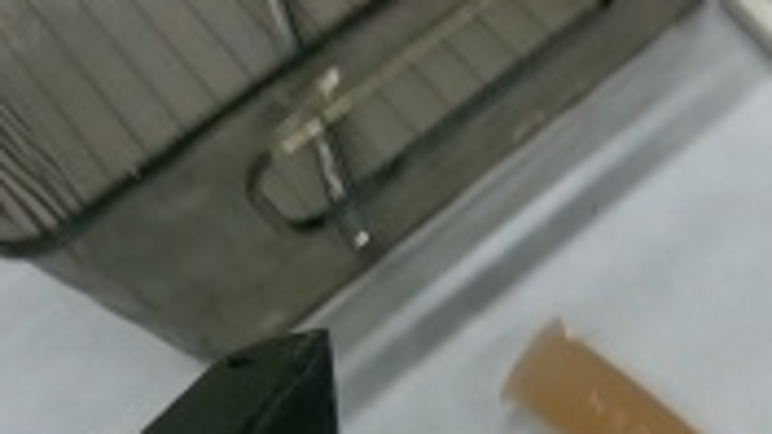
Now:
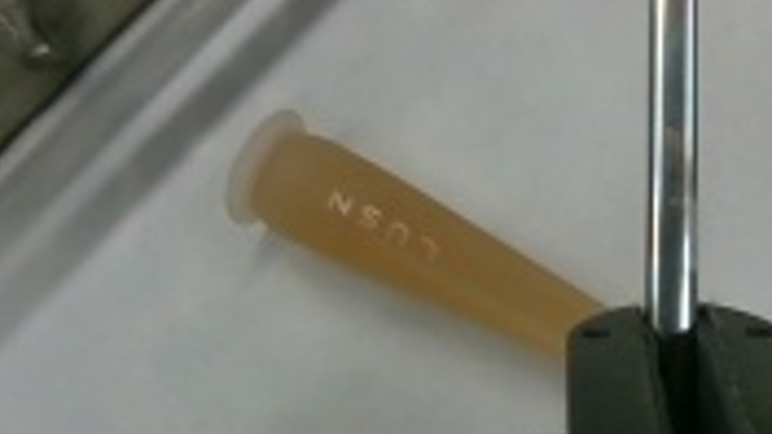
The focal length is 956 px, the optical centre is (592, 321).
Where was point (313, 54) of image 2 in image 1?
[568, 264]
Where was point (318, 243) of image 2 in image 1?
[570, 429]
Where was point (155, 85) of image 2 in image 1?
[437, 271]
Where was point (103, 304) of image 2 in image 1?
out of view
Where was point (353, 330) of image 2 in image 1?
out of view
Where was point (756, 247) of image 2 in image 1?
out of view
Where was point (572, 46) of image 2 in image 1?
out of view
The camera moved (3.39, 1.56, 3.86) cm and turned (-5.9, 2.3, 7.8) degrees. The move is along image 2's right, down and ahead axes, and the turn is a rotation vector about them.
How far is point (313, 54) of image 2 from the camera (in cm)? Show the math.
Same point in image 1: (568, 264)
Lens distortion: small
With the camera's turn undone = (568, 264) rotated by (5.9, -2.3, -7.8) degrees = (515, 171)
Disparity in x = 515 - 313 = 202 px
Pixels from centre = 515 - 592 = -77 px
Depth = (focal length · move right - pixels from centre · move ahead) / disparity = (956 · 3.39 - (-77) · 3.86) / 202 = (3240.84 - (-297.22)) / 202 = 3538.06 / 202 = 17.5 cm
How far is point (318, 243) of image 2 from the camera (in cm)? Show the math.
Same point in image 1: (570, 429)
Lens distortion: small
With the camera's turn undone = (570, 429) rotated by (5.9, -2.3, -7.8) degrees = (540, 335)
Disparity in x = 540 - 318 = 222 px
Pixels from centre = 540 - 592 = -52 px
Depth = (focal length · move right - pixels from centre · move ahead) / disparity = (956 · 3.39 - (-52) · 3.86) / 222 = (3240.84 - (-200.72)) / 222 = 3441.56 / 222 = 15.5 cm
